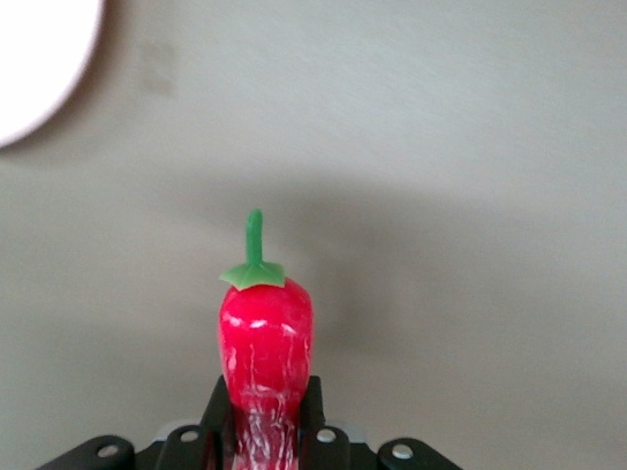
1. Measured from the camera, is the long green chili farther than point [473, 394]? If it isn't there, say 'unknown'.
unknown
